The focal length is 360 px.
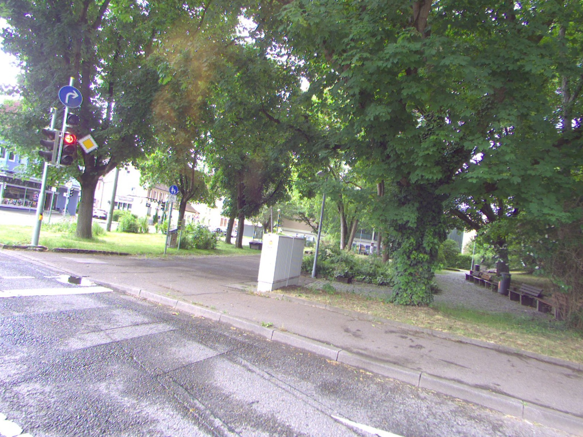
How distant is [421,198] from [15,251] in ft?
35.1

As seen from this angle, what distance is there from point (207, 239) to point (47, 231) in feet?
26.8

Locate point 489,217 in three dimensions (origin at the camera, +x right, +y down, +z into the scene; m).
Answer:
(14.01, -0.02, 25.31)

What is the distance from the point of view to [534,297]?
47.1ft

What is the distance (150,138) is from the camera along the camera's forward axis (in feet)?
46.7

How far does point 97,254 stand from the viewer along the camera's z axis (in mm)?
12207

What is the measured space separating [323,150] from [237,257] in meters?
12.2

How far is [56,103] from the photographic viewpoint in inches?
509

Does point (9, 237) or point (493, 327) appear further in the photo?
point (9, 237)

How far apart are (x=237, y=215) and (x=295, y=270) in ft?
60.8

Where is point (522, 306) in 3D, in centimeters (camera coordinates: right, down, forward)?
(897, 329, 1376)

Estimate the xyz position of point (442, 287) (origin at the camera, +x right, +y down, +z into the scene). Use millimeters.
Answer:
(7298, 3234, 17240)

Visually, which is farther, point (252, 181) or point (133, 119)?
point (252, 181)

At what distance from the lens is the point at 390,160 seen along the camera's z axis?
7.57 m

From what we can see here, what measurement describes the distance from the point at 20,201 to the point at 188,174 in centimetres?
2146

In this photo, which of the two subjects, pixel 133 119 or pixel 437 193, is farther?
pixel 133 119

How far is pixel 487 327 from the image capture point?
7531mm

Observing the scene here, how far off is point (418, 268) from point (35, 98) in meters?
17.2

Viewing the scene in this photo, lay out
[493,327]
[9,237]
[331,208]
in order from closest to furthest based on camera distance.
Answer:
[493,327]
[9,237]
[331,208]

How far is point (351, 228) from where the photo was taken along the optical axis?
4309 cm

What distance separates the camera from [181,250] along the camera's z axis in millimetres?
18072

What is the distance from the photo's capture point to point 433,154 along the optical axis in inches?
236

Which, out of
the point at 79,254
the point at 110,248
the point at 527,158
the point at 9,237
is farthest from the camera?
the point at 110,248
